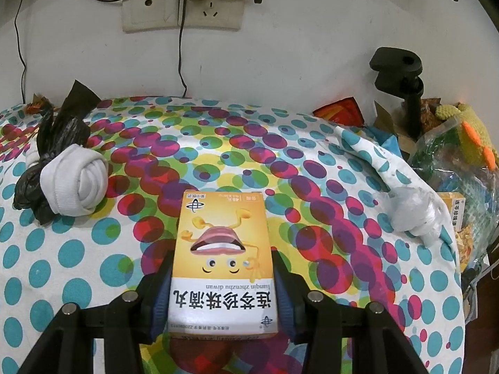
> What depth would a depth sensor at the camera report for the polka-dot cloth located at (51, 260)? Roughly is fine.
12cm
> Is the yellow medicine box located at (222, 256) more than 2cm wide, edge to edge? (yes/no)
Yes
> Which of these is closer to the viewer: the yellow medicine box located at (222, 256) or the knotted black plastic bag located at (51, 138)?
The yellow medicine box
